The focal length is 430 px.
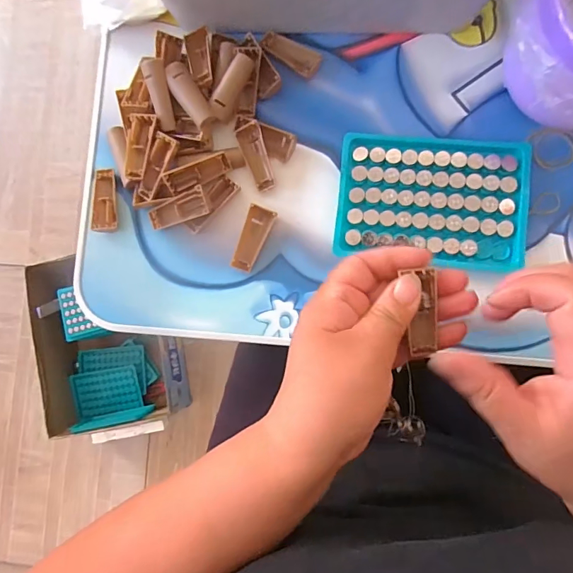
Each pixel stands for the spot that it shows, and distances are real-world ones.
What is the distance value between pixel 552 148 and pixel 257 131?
213mm

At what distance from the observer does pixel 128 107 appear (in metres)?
0.33

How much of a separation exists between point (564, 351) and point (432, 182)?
160 millimetres

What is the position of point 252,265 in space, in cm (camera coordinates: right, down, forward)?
(-2.6, -1.6, 32.4)

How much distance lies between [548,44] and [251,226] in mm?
211

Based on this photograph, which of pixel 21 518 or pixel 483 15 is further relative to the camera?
pixel 21 518

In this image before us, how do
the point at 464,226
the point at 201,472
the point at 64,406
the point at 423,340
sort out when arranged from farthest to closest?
the point at 64,406 → the point at 464,226 → the point at 423,340 → the point at 201,472

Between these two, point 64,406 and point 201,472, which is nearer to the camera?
point 201,472

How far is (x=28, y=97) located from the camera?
37.42 inches

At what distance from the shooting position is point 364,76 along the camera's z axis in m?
0.34

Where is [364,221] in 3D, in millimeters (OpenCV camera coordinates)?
(57, -47, 319)

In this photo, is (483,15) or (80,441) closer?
(483,15)

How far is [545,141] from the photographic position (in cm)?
32.0

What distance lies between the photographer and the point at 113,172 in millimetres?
339

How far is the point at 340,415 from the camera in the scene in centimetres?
21.7

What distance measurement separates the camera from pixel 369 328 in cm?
22.9

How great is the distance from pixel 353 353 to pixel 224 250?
0.487 feet

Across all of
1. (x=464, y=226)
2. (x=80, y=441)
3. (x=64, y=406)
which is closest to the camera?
(x=464, y=226)

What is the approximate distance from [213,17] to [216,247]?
175 millimetres

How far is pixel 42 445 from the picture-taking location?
87.3 centimetres

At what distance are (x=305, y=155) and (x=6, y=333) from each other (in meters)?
0.84

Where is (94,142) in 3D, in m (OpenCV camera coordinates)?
(-0.158, -0.118, 0.351)

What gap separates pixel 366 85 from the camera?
0.34m
